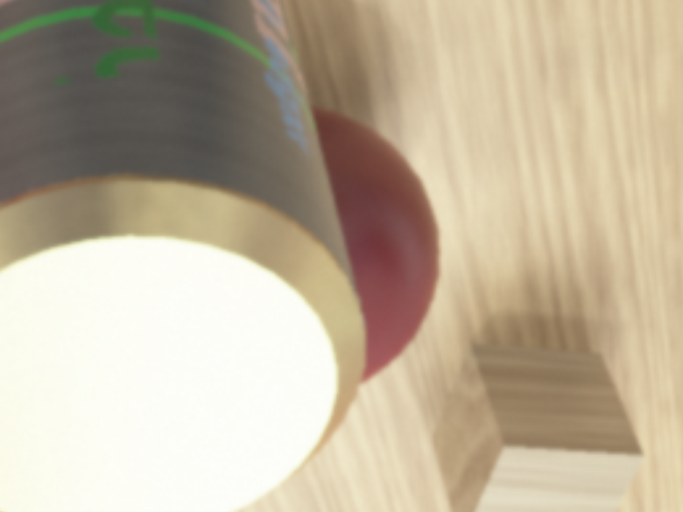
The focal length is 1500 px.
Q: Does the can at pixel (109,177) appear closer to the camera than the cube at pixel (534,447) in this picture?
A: yes
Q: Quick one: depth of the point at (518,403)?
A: It's 34.1 centimetres away.
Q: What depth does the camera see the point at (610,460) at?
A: The camera is 33.7 centimetres from the point at (610,460).
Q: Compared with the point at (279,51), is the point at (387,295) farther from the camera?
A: yes
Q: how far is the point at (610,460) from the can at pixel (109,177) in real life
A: That's roughly 21.4 centimetres.
